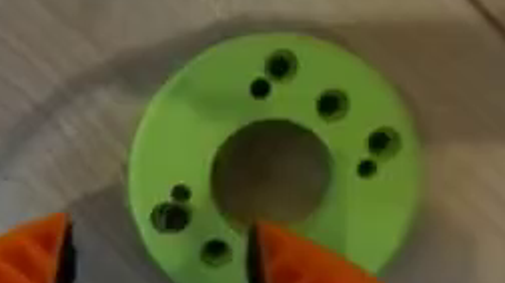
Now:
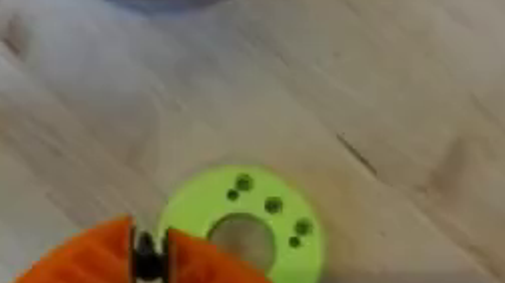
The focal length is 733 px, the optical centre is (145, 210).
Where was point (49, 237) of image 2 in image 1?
out of view
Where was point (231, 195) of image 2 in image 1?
[258, 89]
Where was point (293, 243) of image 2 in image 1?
[364, 171]
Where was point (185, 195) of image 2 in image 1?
[179, 88]
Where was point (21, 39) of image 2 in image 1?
out of view
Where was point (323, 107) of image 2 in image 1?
out of view
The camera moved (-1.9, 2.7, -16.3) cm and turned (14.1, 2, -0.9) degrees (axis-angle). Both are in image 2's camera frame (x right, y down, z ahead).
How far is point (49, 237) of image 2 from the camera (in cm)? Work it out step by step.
Same point in image 1: out of view, so can't triangulate
Estimated depth: about 40.9 cm
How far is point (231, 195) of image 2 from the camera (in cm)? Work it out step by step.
Same point in image 1: (258, 89)
Lens distortion: small
Without the rotation = (258, 89) rotated by (-14.1, -2, 0.9) degrees = (231, 272)
Shift in y = 272 - 195 = 77 px
Pixels from centre = 272 - 210 = 62 px
Depth = (focal length * move down - pixels from centre * move ahead) / shift = (733 * 2.7 - 62 * (-16.3)) / 77 = (1979.1 - (-1010.6)) / 77 = 2989.7 / 77 = 38.8 cm
